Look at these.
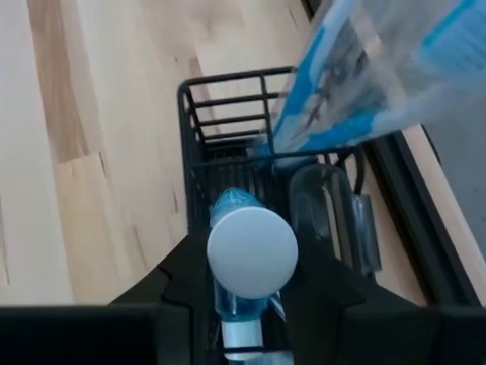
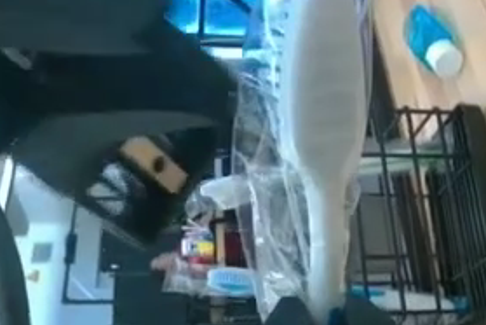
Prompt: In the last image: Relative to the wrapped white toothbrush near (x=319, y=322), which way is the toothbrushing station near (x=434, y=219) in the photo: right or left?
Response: right

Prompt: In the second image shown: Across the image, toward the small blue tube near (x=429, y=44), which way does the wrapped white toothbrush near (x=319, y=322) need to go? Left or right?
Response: right

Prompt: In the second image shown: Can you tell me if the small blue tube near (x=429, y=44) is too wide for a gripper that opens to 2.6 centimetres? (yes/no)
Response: yes

